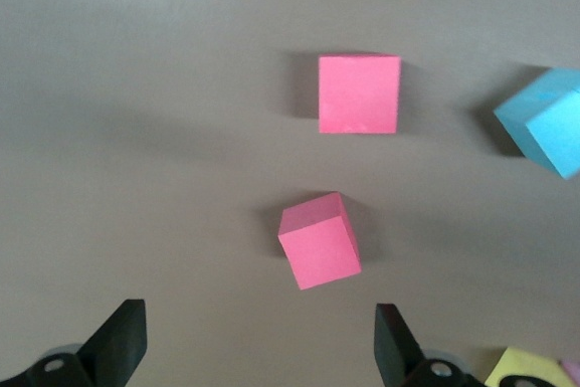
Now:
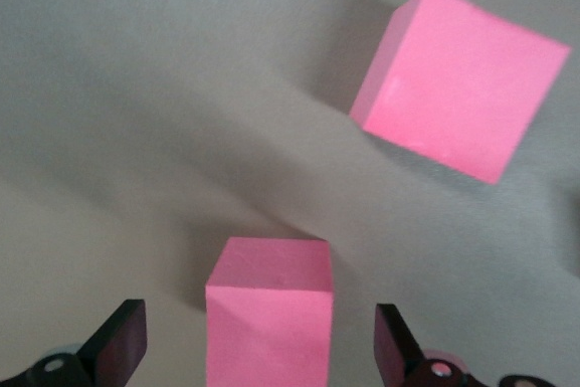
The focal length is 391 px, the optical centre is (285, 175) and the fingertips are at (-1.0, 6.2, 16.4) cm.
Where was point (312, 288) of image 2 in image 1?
[330, 217]
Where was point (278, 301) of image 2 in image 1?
[316, 230]
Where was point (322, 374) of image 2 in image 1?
[354, 260]
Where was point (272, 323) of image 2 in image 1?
[317, 243]
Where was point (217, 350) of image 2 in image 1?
[297, 266]
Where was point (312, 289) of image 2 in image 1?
[331, 218]
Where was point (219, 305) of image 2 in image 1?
[288, 243]
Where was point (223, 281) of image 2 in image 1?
[285, 231]
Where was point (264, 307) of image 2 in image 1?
[310, 236]
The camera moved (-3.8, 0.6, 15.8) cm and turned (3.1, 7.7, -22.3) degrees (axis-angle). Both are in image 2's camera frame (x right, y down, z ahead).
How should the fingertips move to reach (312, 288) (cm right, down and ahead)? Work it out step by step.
Match in image 1: (330, 217)
Lens distortion: small
Without the rotation = (330, 217) rotated by (-3.1, -7.7, 22.3) degrees = (255, 242)
Parallax in x = 255 - 312 = -57 px
Pixels from centre = 255 - 285 = -30 px
Depth = (focal length * move right - pixels from centre * move ahead) / parallax = (391 * (-3.8) - (-30) * 15.8) / (-57) = (-1485.8 - (-474)) / (-57) = -1011.8 / (-57) = 17.8 cm
Right of the camera = (x - centre x) * depth / focal length = (312 - 285) * 17.8 / 391 = 1.2 cm
Down from the camera = (y - centre y) * depth / focal length = (288 - 175) * 17.8 / 391 = 5.1 cm
From the fingertips = (right, down, depth) - fingertips = (1.2, 5.1, 17.8) - (-1.0, 6.2, 16.4) = (2.2, -1.1, 1.4) cm
Would closing now pinch that exact spot? no
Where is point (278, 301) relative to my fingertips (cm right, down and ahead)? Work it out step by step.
Match in image 1: (316, 230)
Lens distortion: small
Without the rotation = (316, 230) rotated by (-3.1, -7.7, 22.3) degrees = (237, 249)
Parallax in y = 249 - 301 = -52 px
Pixels from centre = 249 - 175 = 74 px
Depth = (focal length * move down - pixels from centre * move ahead) / parallax = (391 * 0.6 - 74 * 15.8) / (-52) = (234.6 - 1169.2) / (-52) = -934.6 / (-52) = 18.0 cm
Right of the camera = (x - centre x) * depth / focal length = (278 - 285) * 18.0 / 391 = -0.3 cm
Down from the camera = (y - centre y) * depth / focal length = (301 - 175) * 18.0 / 391 = 5.8 cm
From the fingertips = (right, down, depth) - fingertips = (-0.3, 5.8, 18.0) - (-1.0, 6.2, 16.4) = (0.7, -0.4, 1.6) cm
Would closing now pinch that exact spot? no
